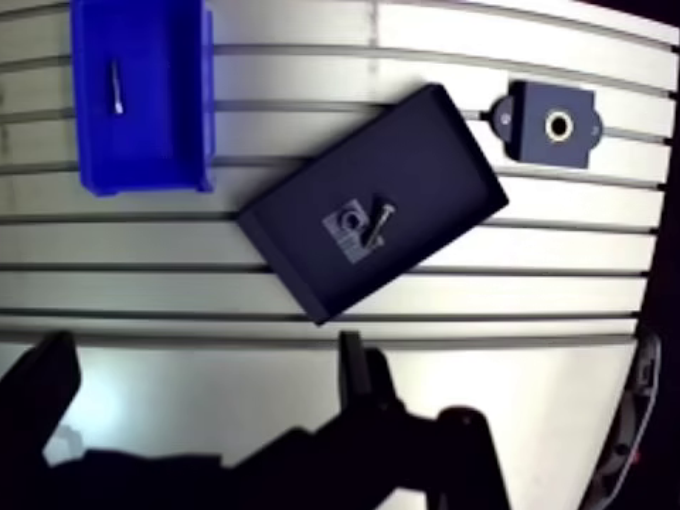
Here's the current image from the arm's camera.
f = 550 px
Q1. For my lab report, what is the width of the dark tray @ <408, 162> in centimeters?
A1. 12.9

Q2. How far does the dark tray @ <408, 162> sit from the blue bin @ <143, 91> in centimeters?
A2. 24.1

Q3. Guess the length of the dark tray @ <408, 162>. Use centimeters.
A3. 21.2

